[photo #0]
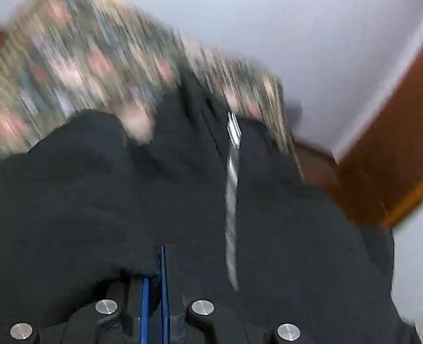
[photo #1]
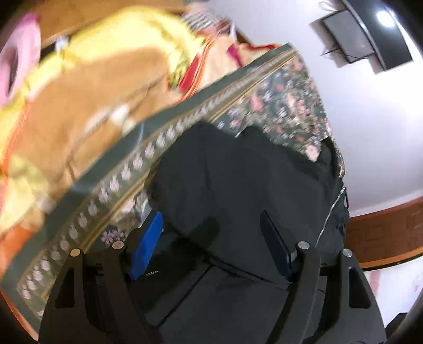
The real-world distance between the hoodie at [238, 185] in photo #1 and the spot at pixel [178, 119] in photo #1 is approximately 12.0 cm.
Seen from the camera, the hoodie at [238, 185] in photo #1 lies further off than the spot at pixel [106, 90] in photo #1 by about 6.3 cm.
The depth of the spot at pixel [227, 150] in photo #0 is 33.3 cm.
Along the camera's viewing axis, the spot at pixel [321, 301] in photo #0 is 26.0 cm out.
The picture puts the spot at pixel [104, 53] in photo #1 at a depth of 11.3 cm.
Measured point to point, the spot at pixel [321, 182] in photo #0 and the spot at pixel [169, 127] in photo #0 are 182.1 cm apart.
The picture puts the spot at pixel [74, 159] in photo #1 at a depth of 11.4 cm.
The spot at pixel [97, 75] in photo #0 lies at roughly 41.1 cm from the camera.
